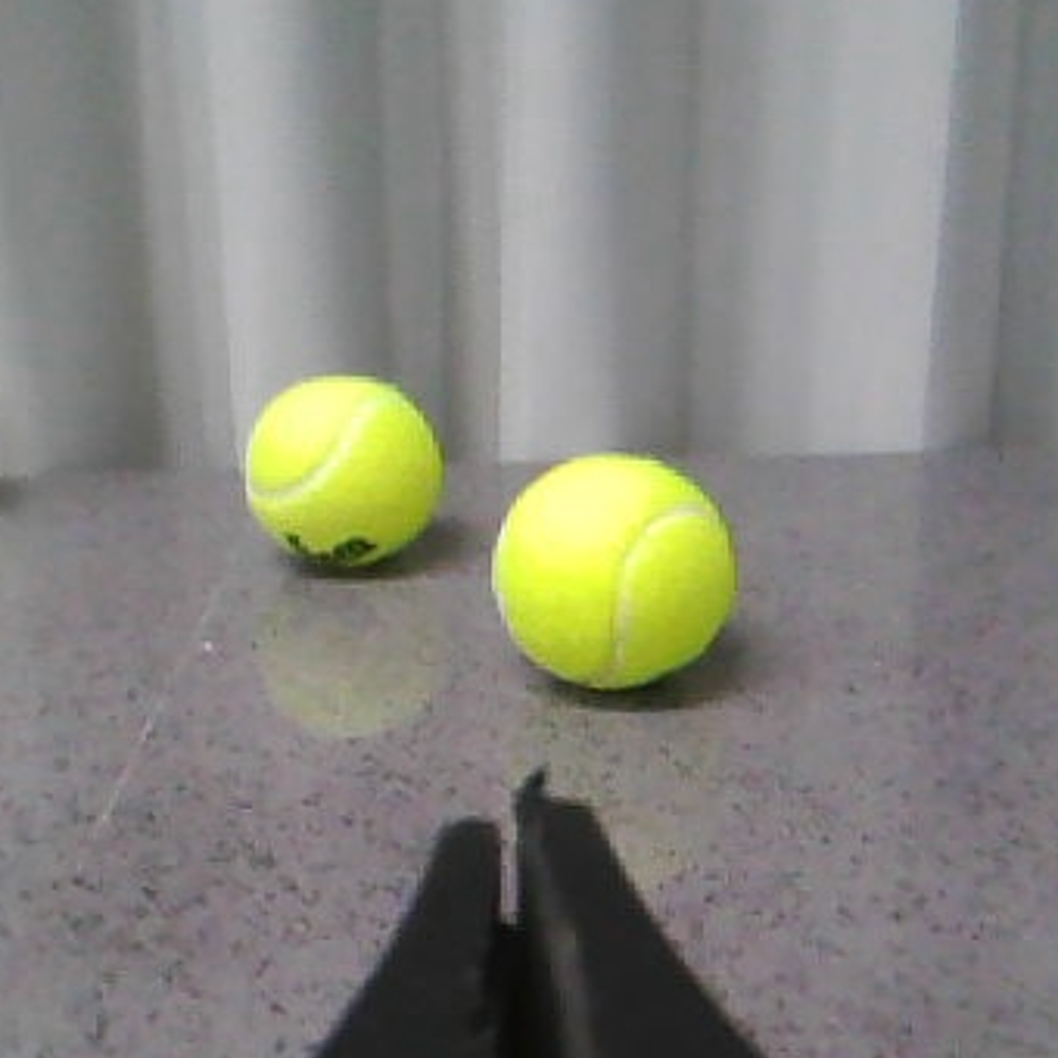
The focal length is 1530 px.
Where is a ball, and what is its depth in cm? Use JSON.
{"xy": [614, 558], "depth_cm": 40.5}
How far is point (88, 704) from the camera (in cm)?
43.3
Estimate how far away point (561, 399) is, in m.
0.661
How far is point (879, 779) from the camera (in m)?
0.385
